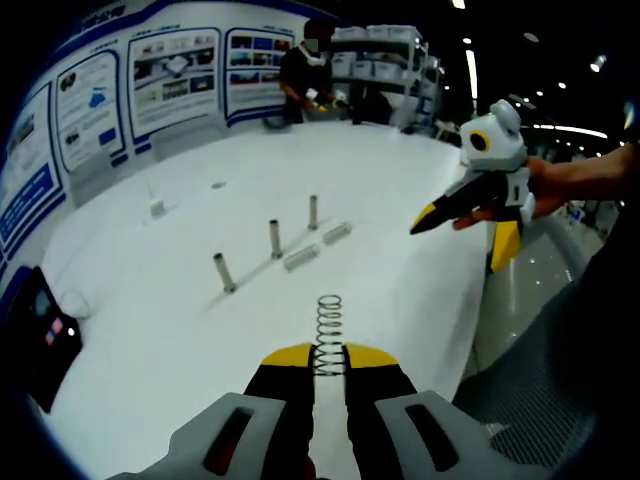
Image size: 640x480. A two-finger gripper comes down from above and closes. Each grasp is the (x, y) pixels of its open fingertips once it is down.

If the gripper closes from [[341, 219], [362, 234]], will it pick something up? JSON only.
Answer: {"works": false, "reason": "slips"}

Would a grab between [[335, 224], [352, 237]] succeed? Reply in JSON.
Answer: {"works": true}

